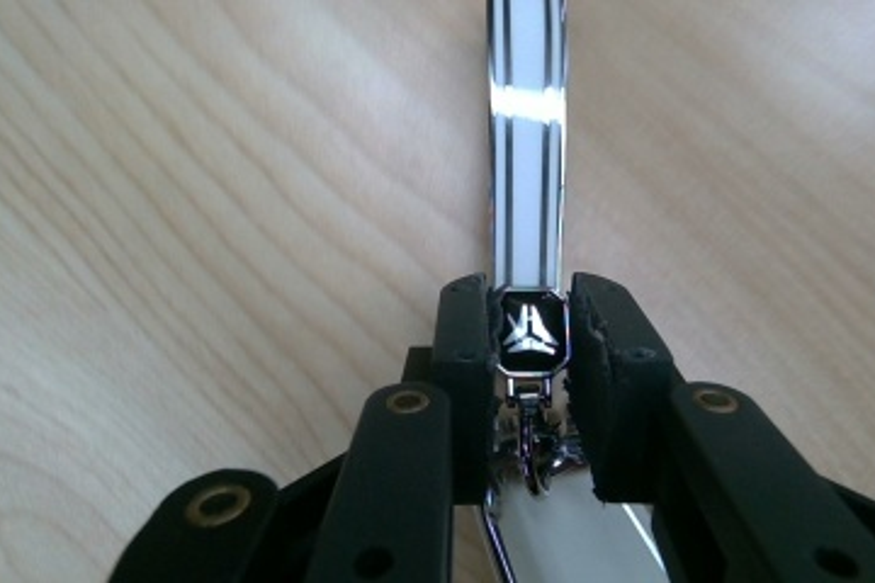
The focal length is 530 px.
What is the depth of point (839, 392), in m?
0.129
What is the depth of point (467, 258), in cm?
12.6
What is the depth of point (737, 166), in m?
0.134
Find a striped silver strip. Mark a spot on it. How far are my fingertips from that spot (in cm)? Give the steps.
Where the fingertips would meet: at (529, 321), depth ≈ 11.2 cm
Striped silver strip: at (528, 183), depth ≈ 9.8 cm
Ahead = object depth − fingertip depth = 9.8 − 11.2 = -1.4 cm
Right of the fingertips ≈ -0.1 cm
Down from the fingertips ≈ -2.7 cm
Total distance = √(ahead² + right² + down²) = √((-1.4)² + (-0.1)² + (-2.7)²) = 3.0 cm
